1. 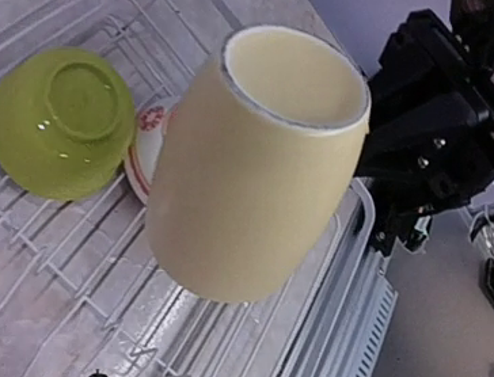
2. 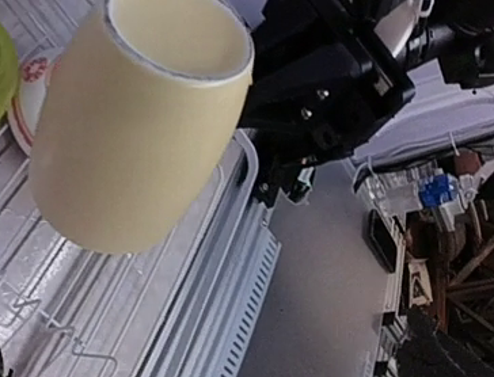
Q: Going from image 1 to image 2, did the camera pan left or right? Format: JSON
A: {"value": "right"}
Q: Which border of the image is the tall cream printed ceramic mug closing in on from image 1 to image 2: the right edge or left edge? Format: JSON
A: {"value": "left edge"}
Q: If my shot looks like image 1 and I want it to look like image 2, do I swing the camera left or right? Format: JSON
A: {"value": "right"}
